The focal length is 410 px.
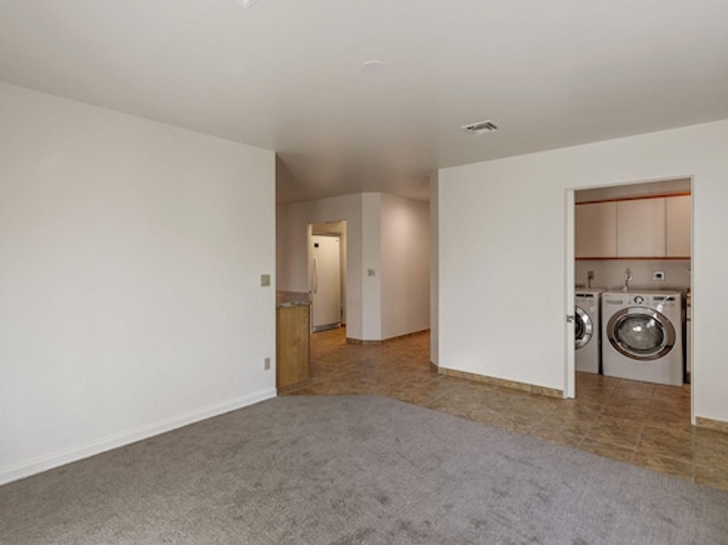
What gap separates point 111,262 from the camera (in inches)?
115

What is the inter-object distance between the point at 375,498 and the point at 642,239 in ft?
15.8

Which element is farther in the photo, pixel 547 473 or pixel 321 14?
pixel 547 473

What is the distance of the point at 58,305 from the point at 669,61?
4.12 m

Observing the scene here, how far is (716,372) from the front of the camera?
3.68 metres

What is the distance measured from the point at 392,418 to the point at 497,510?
4.63ft

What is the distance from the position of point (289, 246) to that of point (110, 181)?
5.08 m

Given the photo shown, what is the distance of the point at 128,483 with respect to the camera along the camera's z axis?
2.45m

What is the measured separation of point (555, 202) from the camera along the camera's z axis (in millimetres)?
4378

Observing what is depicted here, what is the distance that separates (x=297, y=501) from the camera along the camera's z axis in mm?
2351

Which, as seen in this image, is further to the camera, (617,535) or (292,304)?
(292,304)

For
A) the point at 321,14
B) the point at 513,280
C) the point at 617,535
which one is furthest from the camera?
the point at 513,280

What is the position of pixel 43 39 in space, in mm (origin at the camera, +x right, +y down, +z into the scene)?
(-1659, -1208, 1940)

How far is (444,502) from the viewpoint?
7.91 feet

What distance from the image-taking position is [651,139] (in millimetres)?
3880

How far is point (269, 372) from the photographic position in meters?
4.18

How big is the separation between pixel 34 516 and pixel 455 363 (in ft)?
13.7

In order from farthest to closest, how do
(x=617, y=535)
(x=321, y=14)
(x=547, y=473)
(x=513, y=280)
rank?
1. (x=513, y=280)
2. (x=547, y=473)
3. (x=617, y=535)
4. (x=321, y=14)

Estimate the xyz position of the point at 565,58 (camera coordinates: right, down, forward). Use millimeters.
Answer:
(1112, -1204, 2413)

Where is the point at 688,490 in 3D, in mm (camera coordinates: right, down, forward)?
(1927, 1313, 2691)

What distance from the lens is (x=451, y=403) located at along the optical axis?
416cm

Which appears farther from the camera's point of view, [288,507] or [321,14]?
[288,507]

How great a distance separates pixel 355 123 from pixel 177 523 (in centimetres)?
297
